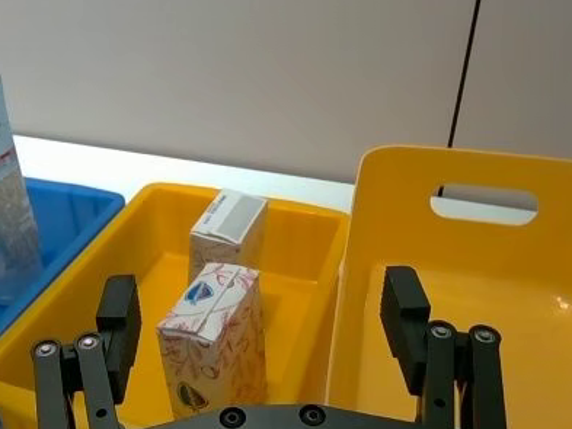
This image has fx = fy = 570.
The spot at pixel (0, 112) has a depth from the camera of 36.7 centimetres.
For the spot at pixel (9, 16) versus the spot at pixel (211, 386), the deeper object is the spot at pixel (9, 16).
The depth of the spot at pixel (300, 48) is 53.6 centimetres.
